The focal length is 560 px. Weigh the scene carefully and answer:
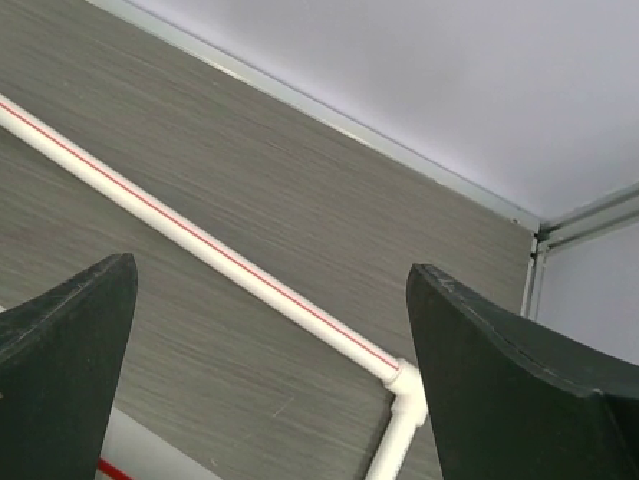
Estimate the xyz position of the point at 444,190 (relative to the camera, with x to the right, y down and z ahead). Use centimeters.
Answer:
(15.1, -6.1, 69.6)

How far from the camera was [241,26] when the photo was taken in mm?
610

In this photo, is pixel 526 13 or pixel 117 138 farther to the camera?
pixel 117 138

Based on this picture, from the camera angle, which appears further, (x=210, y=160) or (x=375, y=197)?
(x=375, y=197)

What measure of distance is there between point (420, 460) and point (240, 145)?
1.220ft

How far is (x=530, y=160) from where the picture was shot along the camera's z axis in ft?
2.198

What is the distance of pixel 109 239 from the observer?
525 mm

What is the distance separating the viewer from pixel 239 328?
54.8cm

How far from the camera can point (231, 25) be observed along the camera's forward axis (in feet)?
2.014

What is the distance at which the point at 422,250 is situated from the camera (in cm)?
65.6

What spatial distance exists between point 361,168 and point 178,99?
0.222m

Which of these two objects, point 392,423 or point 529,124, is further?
point 529,124

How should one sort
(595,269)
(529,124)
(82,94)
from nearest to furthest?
(82,94)
(529,124)
(595,269)

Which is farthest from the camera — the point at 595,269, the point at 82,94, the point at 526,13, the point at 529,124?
the point at 595,269

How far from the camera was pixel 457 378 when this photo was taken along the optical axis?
11.2 cm

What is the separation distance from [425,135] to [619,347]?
30.5 centimetres

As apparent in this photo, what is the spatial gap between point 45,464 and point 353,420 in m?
0.495

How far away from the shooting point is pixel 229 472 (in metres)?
0.507

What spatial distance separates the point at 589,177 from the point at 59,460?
0.678 m

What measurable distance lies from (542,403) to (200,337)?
1.578 feet

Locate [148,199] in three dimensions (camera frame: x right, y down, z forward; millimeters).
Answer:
(-164, -39, 527)

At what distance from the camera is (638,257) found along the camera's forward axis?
627 mm

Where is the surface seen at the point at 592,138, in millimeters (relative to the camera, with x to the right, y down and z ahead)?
(289, -108, 611)
